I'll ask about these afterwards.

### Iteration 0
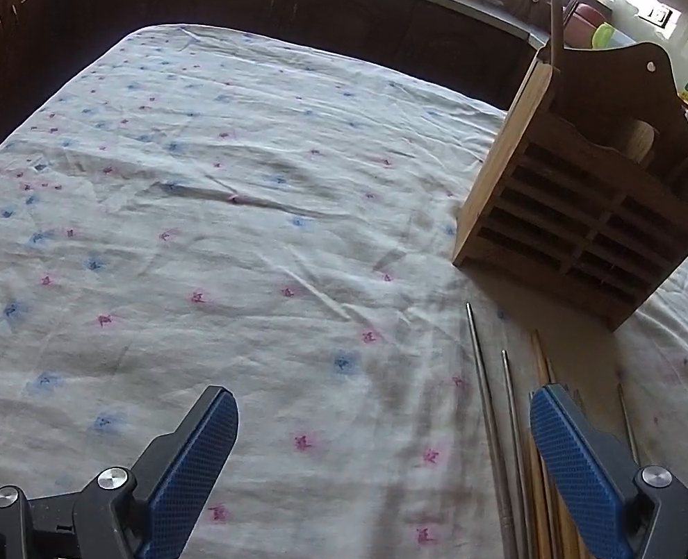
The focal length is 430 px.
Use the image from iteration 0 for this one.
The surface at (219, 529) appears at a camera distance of 132 mm.
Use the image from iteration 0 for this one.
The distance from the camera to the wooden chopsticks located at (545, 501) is 166 mm.

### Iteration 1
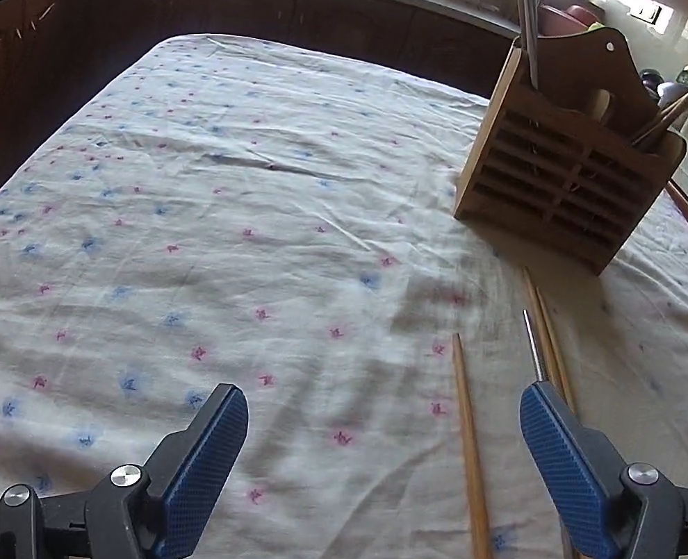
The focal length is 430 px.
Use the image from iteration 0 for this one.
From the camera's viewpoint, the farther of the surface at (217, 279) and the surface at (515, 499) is the surface at (217, 279).
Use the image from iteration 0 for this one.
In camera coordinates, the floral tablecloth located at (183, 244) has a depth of 217 mm.
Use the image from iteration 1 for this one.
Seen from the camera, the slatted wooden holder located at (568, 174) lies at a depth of 270 mm.
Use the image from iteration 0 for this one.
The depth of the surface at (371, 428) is 177 mm.
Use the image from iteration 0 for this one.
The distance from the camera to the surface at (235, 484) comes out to 146 mm.
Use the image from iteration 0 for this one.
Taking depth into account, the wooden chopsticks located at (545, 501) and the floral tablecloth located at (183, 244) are 223 mm apart.
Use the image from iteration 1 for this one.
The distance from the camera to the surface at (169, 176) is 273 mm.
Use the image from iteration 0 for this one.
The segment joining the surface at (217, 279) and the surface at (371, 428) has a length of 103 mm.
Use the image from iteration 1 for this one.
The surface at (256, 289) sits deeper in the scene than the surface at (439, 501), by 62 mm.
